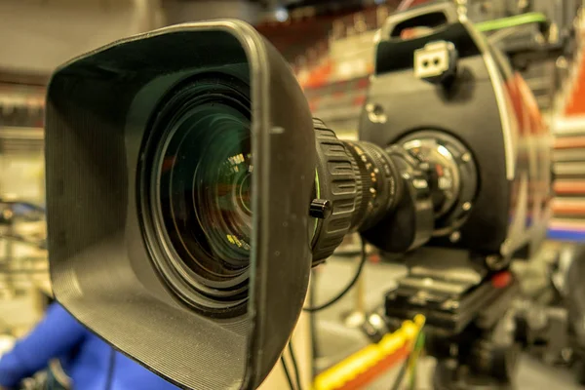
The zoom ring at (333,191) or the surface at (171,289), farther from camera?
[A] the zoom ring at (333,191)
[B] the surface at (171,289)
[B]
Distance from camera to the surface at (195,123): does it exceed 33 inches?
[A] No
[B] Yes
[A]
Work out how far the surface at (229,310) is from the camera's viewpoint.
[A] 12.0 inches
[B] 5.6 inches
[A]
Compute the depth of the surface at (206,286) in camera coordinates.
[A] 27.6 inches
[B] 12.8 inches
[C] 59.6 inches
[B]
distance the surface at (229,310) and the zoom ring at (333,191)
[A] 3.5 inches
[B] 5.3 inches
[A]
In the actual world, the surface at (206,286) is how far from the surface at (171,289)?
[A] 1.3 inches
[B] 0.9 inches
[A]
